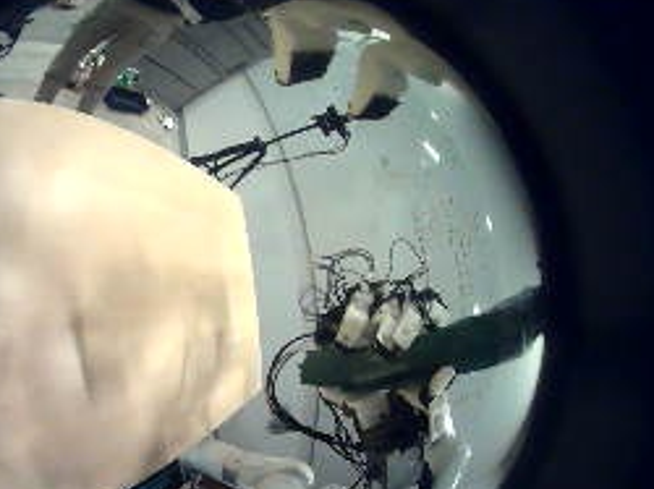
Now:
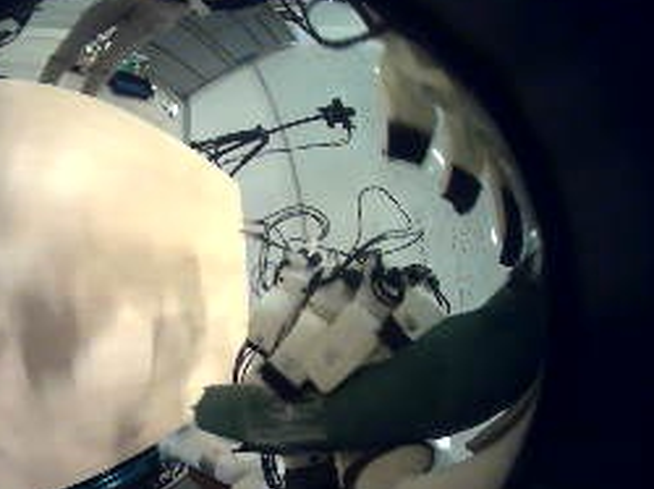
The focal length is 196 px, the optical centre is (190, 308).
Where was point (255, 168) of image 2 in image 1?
[254, 181]
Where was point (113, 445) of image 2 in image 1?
[142, 461]
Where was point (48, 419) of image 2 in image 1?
[78, 443]
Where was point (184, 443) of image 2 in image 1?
[204, 454]
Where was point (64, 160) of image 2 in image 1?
[76, 185]
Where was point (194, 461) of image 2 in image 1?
[214, 470]
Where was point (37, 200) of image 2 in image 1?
[54, 226]
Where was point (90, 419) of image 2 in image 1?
[119, 440]
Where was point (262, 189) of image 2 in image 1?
[264, 203]
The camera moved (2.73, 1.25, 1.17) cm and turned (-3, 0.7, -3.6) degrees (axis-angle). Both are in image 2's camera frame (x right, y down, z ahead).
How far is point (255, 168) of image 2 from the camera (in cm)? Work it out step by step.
Match in image 1: (254, 181)
Lens distortion: too large to triangulate
Depth by eye ≈ 95.2 cm
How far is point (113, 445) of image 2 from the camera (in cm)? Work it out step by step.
Match in image 1: (142, 461)
Lens distortion: too large to triangulate
Depth by eye ≈ 27.9 cm
